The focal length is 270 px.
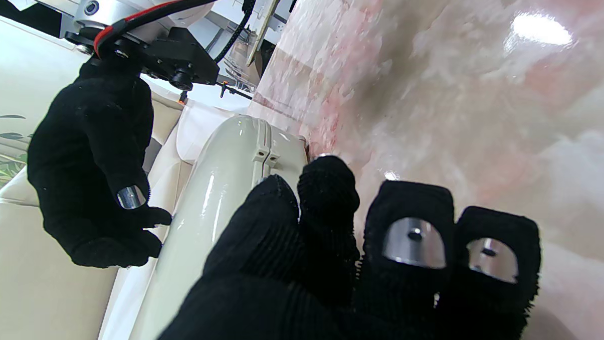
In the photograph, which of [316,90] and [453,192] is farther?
[316,90]

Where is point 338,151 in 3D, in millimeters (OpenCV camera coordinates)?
(35, -17, 260)

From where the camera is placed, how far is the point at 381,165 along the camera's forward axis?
0.644 ft

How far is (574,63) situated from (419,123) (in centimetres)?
7.9

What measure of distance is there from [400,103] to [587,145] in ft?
0.392

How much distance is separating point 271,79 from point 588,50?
61.6cm

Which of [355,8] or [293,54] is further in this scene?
[293,54]

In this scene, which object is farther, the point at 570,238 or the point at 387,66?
the point at 387,66

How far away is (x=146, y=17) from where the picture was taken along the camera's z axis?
0.658 ft

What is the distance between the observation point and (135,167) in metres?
0.193

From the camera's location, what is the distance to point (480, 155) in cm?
13.3

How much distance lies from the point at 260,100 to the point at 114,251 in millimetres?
550

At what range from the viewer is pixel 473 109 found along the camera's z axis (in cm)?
14.6

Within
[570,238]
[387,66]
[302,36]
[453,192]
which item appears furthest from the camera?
[302,36]

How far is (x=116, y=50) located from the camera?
0.208m

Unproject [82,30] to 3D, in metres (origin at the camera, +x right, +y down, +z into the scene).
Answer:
(-0.159, -0.101, 0.204)

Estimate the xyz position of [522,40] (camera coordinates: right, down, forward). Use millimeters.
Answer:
(111, -65, 134)

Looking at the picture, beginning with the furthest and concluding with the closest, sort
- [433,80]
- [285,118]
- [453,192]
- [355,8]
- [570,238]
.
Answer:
[285,118] > [355,8] > [433,80] > [453,192] > [570,238]

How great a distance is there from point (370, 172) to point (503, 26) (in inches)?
4.53

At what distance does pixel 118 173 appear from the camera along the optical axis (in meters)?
0.186

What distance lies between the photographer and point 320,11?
497 millimetres

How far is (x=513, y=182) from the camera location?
11.5 centimetres

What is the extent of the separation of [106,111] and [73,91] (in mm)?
31
